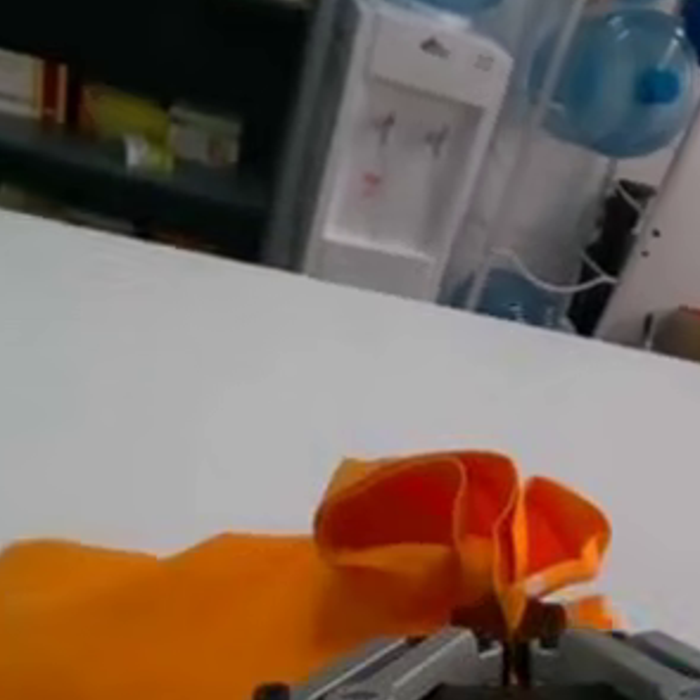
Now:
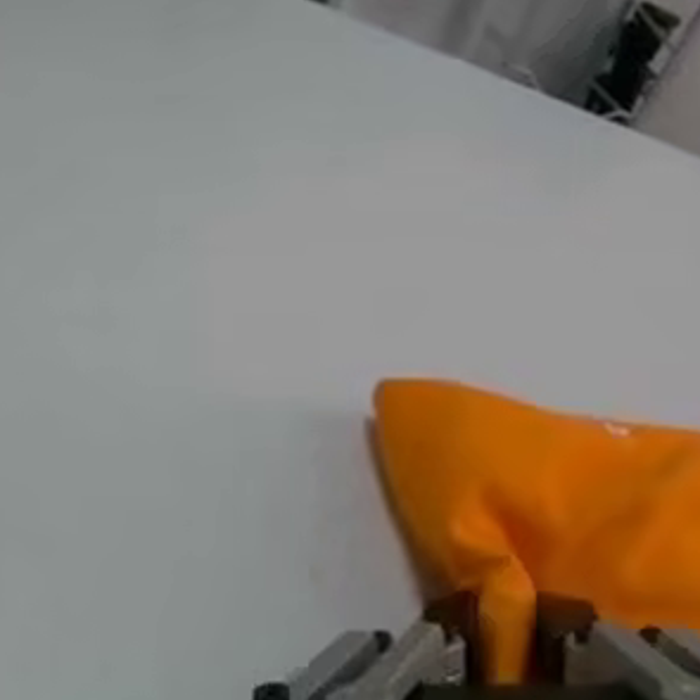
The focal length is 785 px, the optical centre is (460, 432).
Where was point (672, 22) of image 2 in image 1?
[647, 193]
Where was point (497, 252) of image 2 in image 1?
[260, 451]
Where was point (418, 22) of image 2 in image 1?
[398, 223]
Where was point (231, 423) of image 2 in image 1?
out of view
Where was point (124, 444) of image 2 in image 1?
out of view
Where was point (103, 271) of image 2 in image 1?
out of view
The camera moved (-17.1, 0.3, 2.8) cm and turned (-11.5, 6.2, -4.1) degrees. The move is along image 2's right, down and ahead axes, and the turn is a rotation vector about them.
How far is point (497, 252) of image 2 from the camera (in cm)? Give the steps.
In image 1: (260, 451)
Lens distortion: small
With the camera's turn undone = (260, 451) rotated by (11.5, -6.2, 4.1) degrees = (167, 271)
Shift in x = 167 − 497 = -330 px
Pixels from centre = 167 − 460 = -293 px
Depth = (focal length × move right − pixels from centre × move ahead) / shift = (785 × (-17.1) − (-293) × 2.8) / (-330) = (-13423.5 − (-820.4)) / (-330) = -12603.1 / (-330) = 38.2 cm
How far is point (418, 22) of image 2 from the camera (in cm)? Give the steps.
In image 1: (398, 223)
Lens distortion: small
With the camera's turn undone = (398, 223) rotated by (11.5, -6.2, 4.1) degrees = (325, 30)
Shift in x = 325 − 418 = -93 px
Pixels from centre = 325 − 460 = -135 px
Depth = (focal length × move right − pixels from centre × move ahead) / shift = (785 × (-17.1) − (-135) × 2.8) / (-93) = (-13423.5 − (-378)) / (-93) = -13045.5 / (-93) = 140.3 cm
